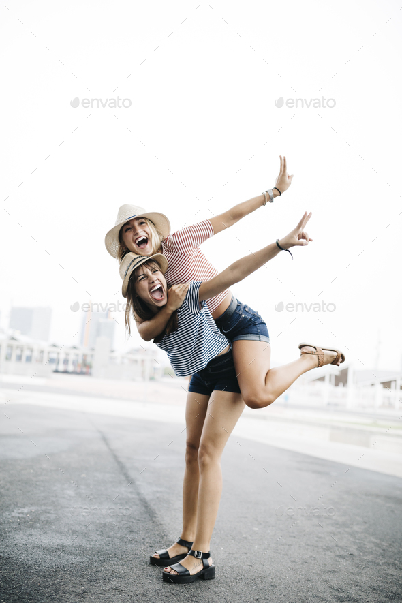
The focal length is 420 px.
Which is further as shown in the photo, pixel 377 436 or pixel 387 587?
pixel 377 436

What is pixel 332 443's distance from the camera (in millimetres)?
8602

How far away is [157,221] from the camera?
213 centimetres

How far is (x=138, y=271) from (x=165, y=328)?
283 millimetres

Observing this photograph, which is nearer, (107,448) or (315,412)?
(107,448)

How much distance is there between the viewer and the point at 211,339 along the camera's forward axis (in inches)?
75.1

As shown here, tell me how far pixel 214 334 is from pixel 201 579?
44.1 inches

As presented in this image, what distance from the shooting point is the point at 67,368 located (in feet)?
146

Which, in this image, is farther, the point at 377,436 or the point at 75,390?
the point at 75,390

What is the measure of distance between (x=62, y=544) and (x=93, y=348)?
32.6 metres

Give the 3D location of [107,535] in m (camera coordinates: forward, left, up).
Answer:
(2.35, 0.52, -1.31)

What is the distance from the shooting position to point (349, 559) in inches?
93.2

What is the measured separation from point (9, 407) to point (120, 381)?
22686 millimetres

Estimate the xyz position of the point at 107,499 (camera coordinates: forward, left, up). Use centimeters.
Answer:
(307, 69, -145)

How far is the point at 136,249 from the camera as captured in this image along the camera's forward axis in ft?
6.64

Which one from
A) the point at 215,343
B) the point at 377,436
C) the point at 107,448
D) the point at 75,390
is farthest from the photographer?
the point at 75,390

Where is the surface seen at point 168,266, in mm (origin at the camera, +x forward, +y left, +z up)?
(2029, 157, 168)

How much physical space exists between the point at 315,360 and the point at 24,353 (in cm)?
3061

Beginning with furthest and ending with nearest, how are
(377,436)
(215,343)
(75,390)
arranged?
(75,390) → (377,436) → (215,343)

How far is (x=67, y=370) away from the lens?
145ft

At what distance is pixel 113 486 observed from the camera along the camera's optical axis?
136 inches

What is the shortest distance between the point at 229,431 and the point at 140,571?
738mm

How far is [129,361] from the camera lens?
107ft
